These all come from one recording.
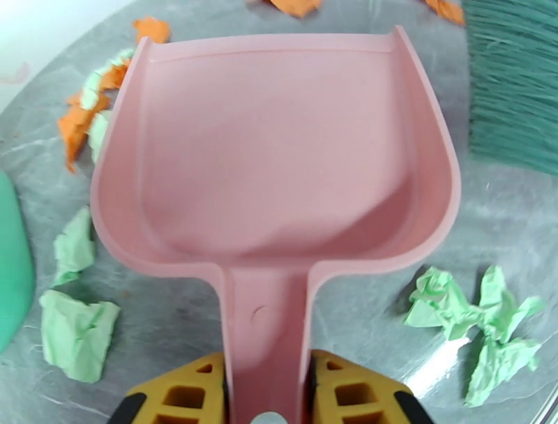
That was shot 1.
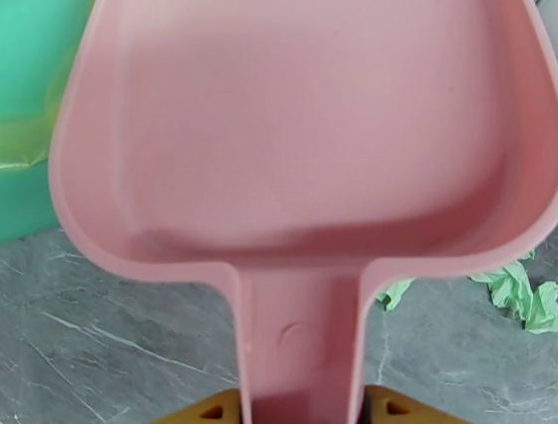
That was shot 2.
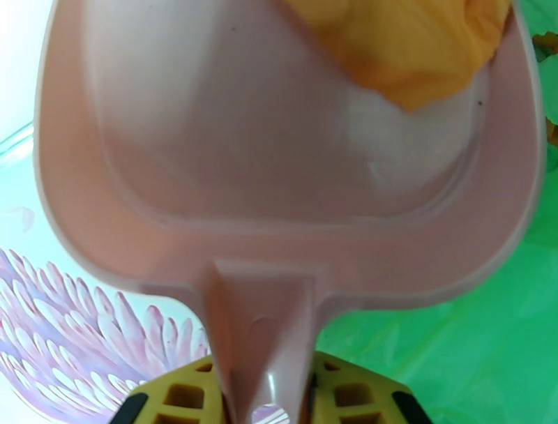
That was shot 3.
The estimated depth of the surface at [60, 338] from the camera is 29.0 cm.
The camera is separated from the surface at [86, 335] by 30.4 cm.
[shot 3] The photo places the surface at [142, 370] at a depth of 31.6 cm.
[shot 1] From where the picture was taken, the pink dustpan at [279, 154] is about 12.0 cm away.
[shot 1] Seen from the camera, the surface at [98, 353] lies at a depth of 16.0 cm.
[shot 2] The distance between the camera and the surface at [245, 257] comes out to 11.6 cm.
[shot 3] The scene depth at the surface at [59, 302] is 30.0 cm.
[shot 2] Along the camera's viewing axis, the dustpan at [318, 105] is 11.9 cm out.
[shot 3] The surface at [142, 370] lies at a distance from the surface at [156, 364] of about 2.2 cm.
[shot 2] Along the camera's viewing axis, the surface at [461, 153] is 11.1 cm out.
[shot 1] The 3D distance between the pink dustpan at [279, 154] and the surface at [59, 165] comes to 22.5 cm.
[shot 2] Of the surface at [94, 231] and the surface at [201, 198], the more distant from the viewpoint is the surface at [201, 198].
